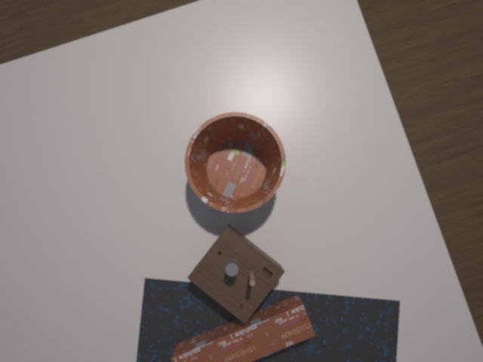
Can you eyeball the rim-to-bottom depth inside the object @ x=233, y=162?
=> 8.4 cm
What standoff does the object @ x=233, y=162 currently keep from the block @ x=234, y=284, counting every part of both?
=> 2.2 cm
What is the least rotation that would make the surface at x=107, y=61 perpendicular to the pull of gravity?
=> 0 deg
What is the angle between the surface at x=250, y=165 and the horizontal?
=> 0 deg
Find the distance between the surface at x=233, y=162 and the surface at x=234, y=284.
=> 16.3 cm
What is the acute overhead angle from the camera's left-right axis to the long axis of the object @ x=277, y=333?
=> 22 deg
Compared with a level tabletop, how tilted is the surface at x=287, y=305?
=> 90 deg
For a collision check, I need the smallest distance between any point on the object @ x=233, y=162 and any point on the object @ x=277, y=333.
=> 13.5 cm
